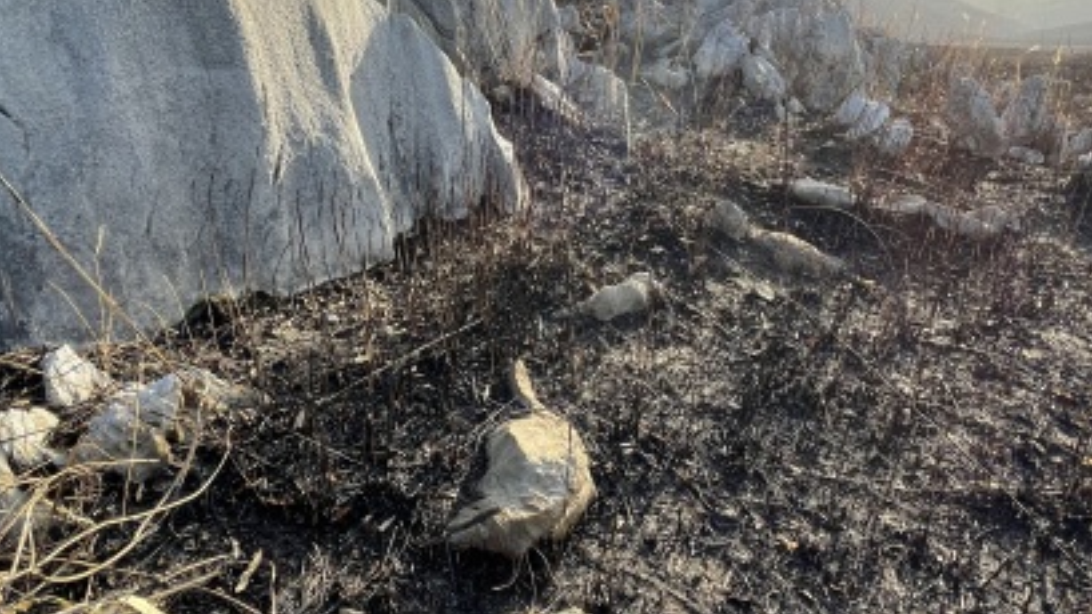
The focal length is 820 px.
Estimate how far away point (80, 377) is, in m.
2.64
